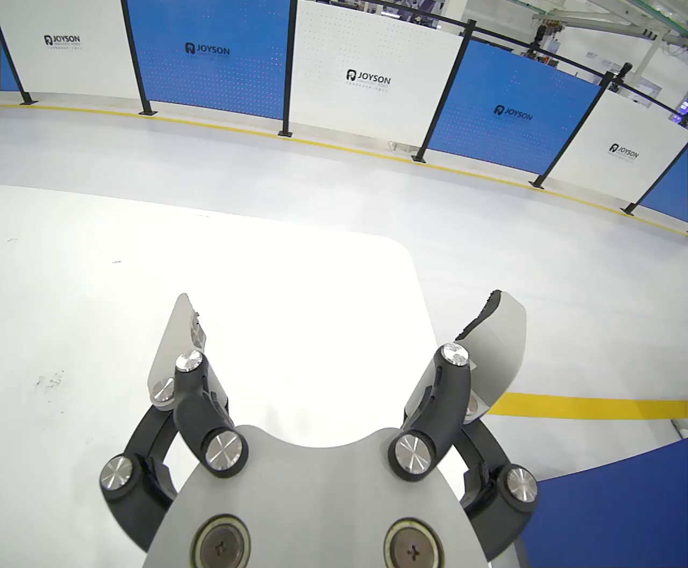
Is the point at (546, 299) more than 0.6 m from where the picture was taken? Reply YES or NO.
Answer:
YES
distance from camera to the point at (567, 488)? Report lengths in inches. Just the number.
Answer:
26.2
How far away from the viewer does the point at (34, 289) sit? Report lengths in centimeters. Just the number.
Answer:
30.8
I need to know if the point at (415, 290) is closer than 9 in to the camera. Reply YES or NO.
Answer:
NO
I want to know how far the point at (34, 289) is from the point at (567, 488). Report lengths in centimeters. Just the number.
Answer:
130.2
